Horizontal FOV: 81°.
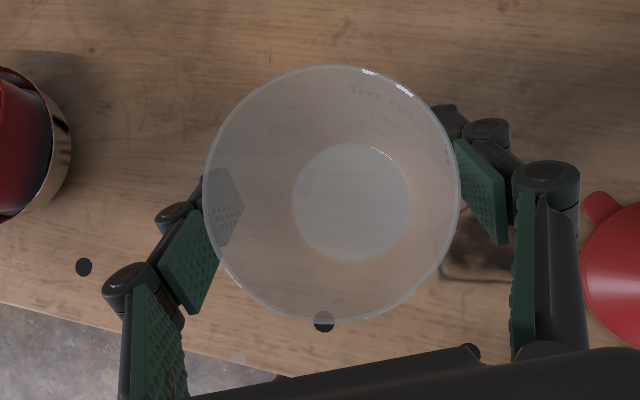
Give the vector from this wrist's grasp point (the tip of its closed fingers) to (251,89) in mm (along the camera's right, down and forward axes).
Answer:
(-66, -90, 177)

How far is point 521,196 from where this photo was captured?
0.315 feet

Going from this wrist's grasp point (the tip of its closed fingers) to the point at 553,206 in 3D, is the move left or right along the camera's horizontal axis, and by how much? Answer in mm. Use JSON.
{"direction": "right", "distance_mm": 56}

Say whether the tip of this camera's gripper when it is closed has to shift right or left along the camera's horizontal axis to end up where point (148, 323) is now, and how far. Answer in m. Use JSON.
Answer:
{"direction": "left", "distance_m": 0.049}

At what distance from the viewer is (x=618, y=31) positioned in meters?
0.298

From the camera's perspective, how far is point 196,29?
1.178 ft

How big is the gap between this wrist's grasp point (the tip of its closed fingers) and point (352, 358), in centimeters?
21.1

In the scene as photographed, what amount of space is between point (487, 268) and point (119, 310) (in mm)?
274

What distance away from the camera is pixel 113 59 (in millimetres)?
373

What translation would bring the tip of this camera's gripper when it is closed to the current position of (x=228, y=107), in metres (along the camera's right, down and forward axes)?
(-0.088, -0.074, 0.180)

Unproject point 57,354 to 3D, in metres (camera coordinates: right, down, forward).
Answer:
(-0.944, 0.556, 1.359)

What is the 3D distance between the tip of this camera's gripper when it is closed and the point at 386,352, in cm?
20.8

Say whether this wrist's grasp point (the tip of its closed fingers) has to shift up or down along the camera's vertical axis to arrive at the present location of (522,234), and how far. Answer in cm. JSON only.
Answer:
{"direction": "down", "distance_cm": 1.9}

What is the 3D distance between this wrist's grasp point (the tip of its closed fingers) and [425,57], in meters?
0.207

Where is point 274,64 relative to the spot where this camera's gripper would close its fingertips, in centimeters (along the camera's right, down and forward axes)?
(-4.5, -11.2, 17.4)

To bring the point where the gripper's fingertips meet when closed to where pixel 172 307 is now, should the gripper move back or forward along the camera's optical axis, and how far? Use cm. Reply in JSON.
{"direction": "back", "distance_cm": 4.4}

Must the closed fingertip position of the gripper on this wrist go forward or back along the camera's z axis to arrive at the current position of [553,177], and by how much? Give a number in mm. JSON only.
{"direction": "back", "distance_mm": 74}

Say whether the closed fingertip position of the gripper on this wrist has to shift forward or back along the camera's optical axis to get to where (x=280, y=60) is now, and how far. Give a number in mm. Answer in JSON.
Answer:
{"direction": "forward", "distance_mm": 174}

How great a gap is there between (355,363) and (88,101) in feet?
1.166

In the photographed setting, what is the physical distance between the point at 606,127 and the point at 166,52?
1.271 feet
